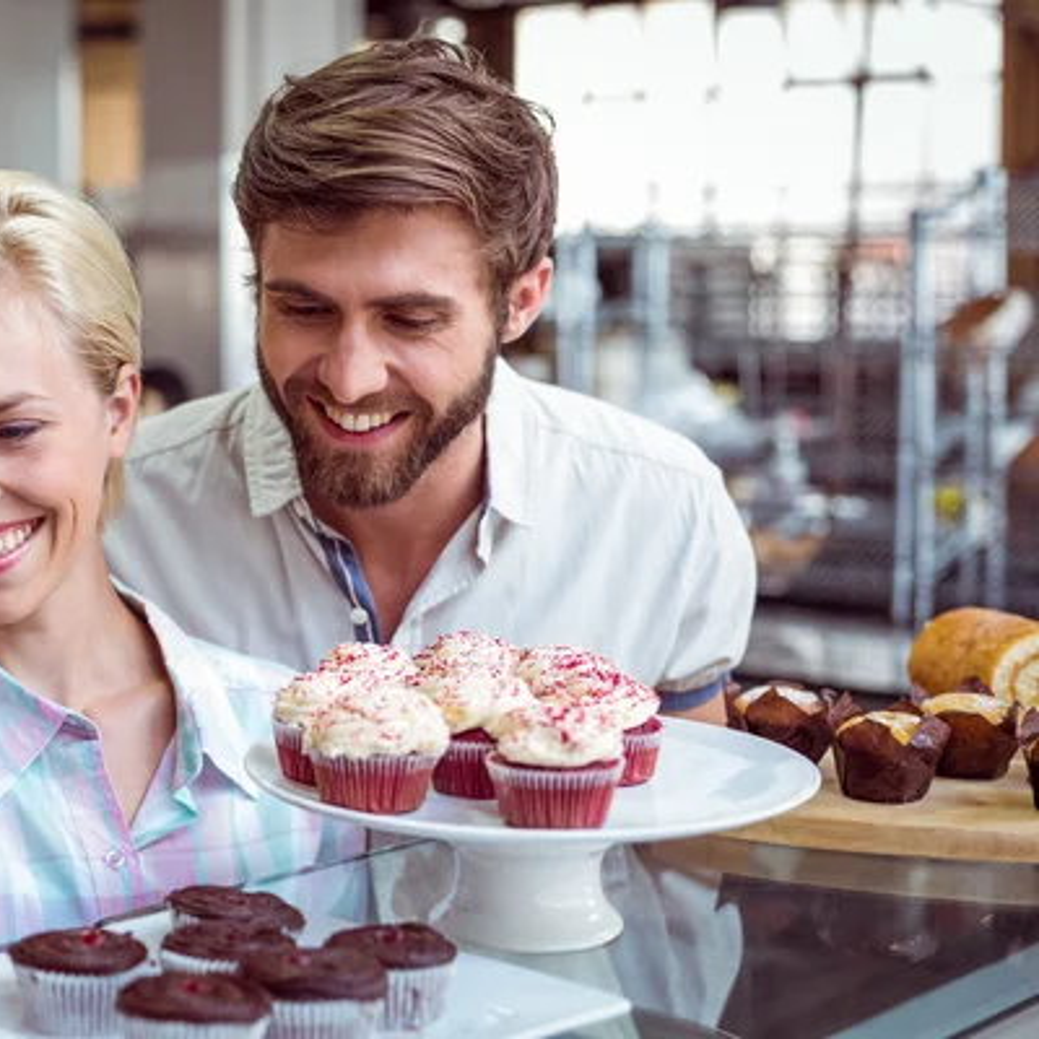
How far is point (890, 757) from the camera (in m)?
1.82
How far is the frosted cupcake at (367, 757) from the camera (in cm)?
146.3
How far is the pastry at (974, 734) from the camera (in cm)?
189.6
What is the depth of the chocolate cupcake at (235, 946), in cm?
121.7
